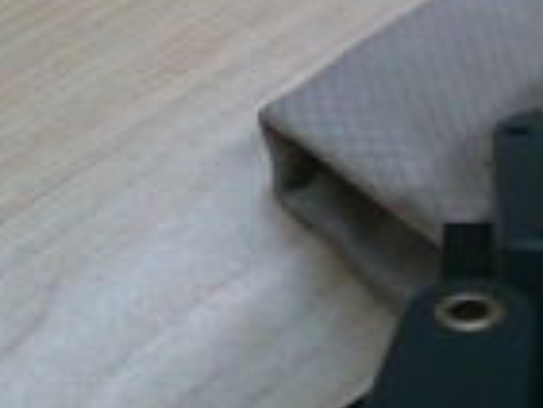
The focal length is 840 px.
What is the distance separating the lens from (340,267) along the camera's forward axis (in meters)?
0.159

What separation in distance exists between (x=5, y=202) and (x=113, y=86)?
3.0cm

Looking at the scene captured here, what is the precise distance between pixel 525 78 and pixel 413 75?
0.74 inches

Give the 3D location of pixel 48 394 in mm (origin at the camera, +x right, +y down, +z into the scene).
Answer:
(-35, 31, 152)

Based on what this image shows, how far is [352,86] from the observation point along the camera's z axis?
0.137 m

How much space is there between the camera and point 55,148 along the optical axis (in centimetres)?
17.4

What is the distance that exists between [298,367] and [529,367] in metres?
0.090

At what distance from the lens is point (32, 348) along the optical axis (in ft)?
0.512

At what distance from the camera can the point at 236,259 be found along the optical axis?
16.1cm

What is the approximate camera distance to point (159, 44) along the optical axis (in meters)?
0.185

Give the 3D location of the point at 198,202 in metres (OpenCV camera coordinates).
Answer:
(-0.013, -0.001, 0.167)

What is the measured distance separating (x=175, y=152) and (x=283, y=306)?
39mm

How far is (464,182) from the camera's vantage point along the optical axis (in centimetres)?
11.1

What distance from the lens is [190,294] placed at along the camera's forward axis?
6.25 inches

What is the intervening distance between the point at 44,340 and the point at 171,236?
0.088ft

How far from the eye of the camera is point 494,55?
0.465 ft

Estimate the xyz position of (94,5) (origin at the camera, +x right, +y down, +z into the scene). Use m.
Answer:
(-0.036, -0.043, 0.190)
